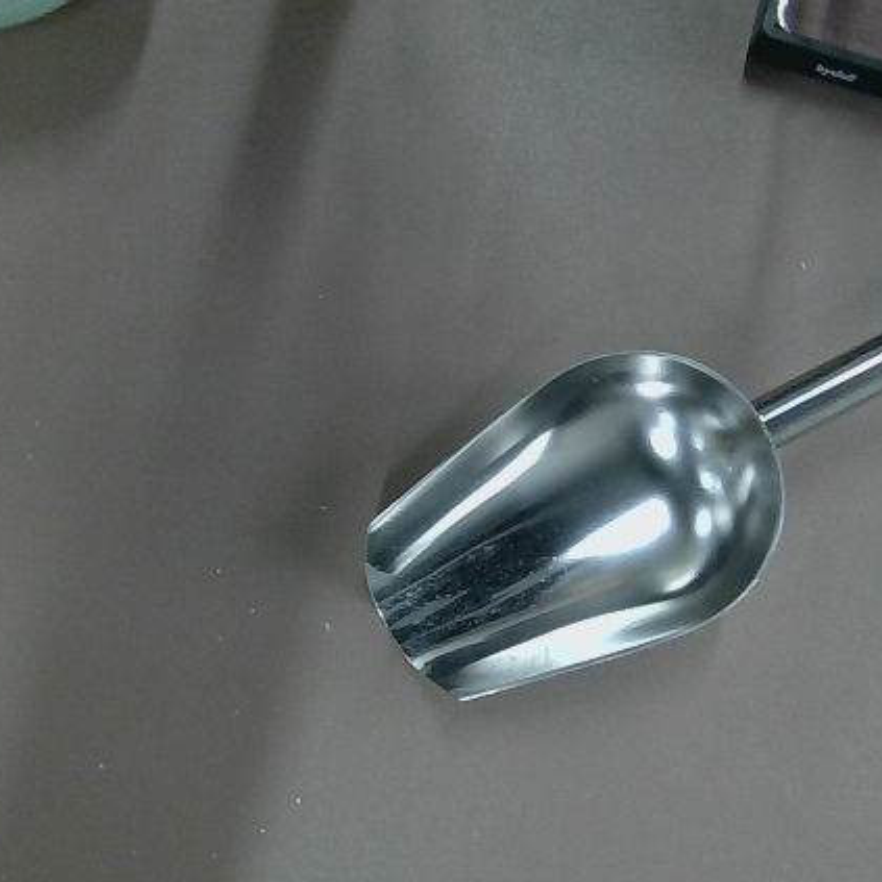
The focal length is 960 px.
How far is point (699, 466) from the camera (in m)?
0.34
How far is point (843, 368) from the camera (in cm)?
32.2
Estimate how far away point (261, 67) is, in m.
0.36
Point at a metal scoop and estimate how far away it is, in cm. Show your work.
Pixel: (611, 511)
Edges: (631, 352), (766, 555)
Span in the image = sqrt((766 - 631)**2 + (555 - 352)**2) = 244 px
Actual span ~ 8.3 cm
Distance from the camera = focal length * actual span / span in the image = 960 * 8.3 / 244 = 32.7 cm
